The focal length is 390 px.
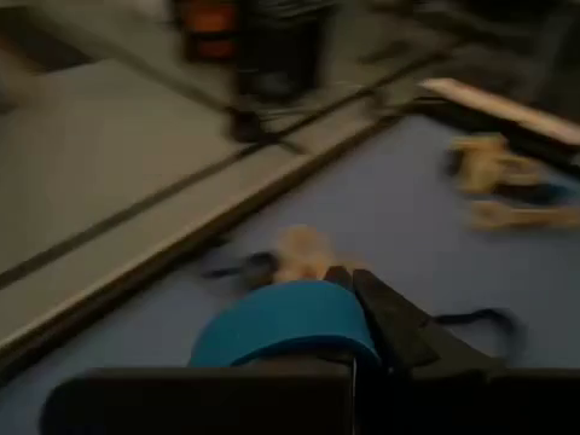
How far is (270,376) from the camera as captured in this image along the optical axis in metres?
0.035

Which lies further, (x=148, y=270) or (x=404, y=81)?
(x=404, y=81)

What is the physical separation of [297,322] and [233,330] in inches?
0.52

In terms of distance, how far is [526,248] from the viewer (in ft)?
1.455

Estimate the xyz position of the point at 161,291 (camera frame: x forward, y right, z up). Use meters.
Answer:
(0.383, -0.122, -0.071)

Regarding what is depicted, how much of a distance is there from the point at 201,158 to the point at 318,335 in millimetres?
2024

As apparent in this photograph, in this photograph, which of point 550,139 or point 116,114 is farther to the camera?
point 116,114

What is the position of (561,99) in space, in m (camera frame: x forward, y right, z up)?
(2.431, 1.782, 0.775)

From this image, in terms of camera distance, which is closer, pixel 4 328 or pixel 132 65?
pixel 4 328

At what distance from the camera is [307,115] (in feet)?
7.800

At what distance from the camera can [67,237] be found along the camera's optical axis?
5.237 ft

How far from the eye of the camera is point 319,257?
39.5 cm

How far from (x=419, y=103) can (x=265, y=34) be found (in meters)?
1.773

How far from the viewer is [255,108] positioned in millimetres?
2125

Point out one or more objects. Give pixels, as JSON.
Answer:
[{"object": "teal-blue rubber band", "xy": [282, 331]}]

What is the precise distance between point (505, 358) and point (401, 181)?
10.41 inches

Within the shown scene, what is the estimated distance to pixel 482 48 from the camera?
122.15 inches

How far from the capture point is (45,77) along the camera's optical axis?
8.406 feet
